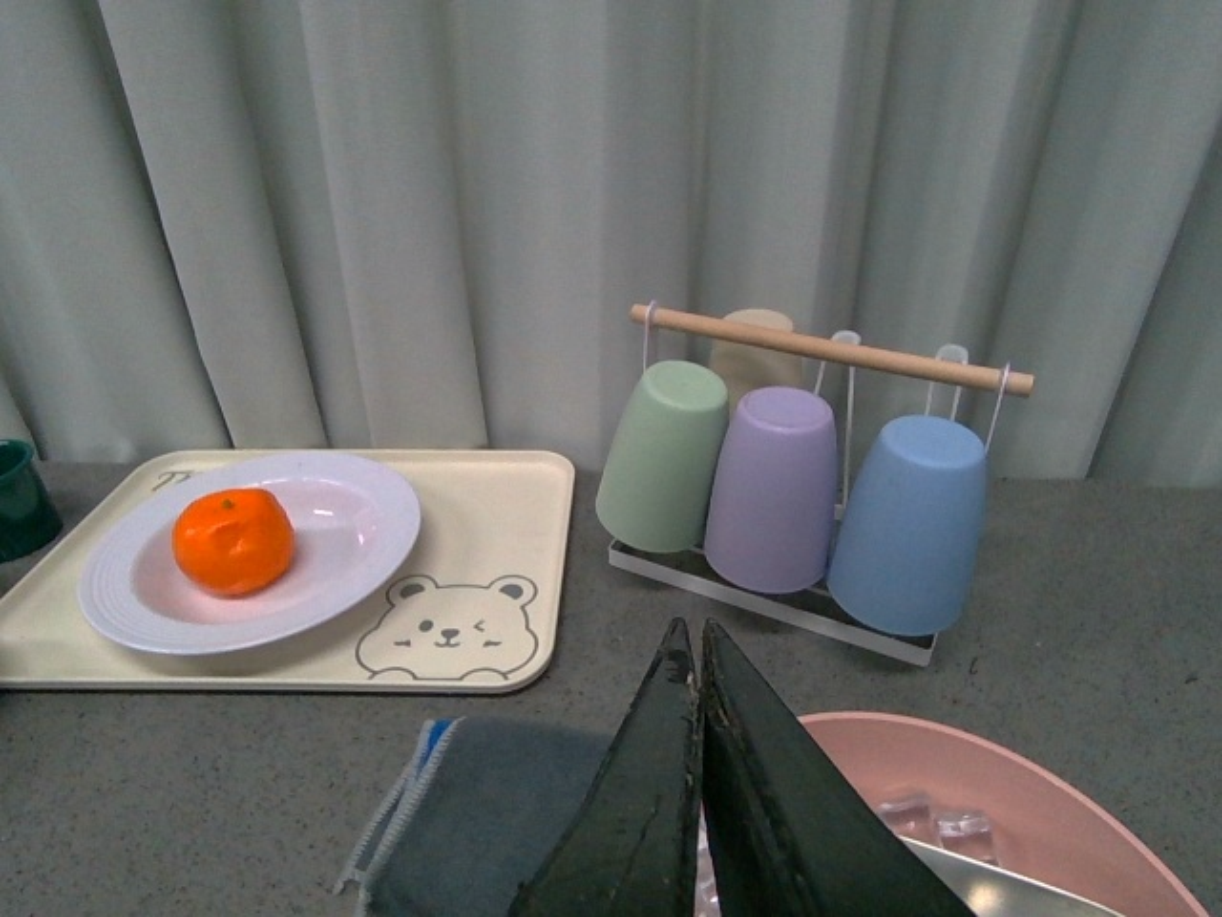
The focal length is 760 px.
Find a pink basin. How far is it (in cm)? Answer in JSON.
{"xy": [993, 805], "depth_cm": 30.5}
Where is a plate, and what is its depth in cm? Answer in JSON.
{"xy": [354, 526], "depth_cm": 59.1}
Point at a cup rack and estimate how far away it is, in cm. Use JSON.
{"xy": [856, 352], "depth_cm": 47.9}
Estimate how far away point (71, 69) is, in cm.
51.3
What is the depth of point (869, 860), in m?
0.062
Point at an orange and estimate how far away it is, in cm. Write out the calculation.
Pixel: (235, 541)
Edge pixels: (217, 493), (250, 593)
Span in pixels = sqrt((250 - 217)^2 + (593 - 493)^2) = 105 px
True span: about 7.2 cm
Distance = focal length * true span / span in pixels = 760 * 7.2 / 105 = 52.1 cm
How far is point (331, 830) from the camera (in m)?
0.382
